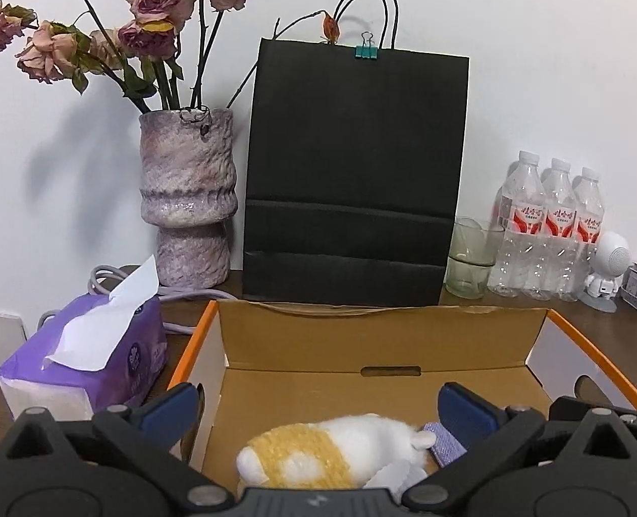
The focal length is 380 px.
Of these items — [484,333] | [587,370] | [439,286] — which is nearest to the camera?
[587,370]

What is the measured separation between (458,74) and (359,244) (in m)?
0.242

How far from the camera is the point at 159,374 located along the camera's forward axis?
31.1 cm

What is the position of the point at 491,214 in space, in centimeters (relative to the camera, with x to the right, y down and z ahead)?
(27.6, -7.4, 55.5)

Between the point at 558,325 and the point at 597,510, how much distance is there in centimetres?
33.1

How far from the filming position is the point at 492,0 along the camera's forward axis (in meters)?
0.436

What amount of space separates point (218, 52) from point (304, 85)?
0.606 feet

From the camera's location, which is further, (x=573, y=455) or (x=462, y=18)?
(x=462, y=18)

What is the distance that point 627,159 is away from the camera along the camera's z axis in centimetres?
49.6

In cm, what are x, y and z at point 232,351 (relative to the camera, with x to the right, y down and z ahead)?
(-7.8, 8.3, 32.9)

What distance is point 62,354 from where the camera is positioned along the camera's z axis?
0.682 feet

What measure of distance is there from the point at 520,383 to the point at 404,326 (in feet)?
0.461

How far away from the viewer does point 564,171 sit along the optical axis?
1.592 feet

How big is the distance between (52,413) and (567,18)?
0.821 meters

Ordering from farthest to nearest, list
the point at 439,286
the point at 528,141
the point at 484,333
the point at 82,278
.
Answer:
the point at 82,278 > the point at 528,141 > the point at 439,286 > the point at 484,333

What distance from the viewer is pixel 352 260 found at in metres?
0.462

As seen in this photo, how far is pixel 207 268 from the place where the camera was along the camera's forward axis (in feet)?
1.615

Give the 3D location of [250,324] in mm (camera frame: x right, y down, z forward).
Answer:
(-59, 57, 322)

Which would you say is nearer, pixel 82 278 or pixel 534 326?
pixel 534 326

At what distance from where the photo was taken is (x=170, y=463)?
64 millimetres

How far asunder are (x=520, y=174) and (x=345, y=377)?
401 millimetres

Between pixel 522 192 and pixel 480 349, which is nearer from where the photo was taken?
pixel 480 349

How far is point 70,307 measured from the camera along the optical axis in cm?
28.8
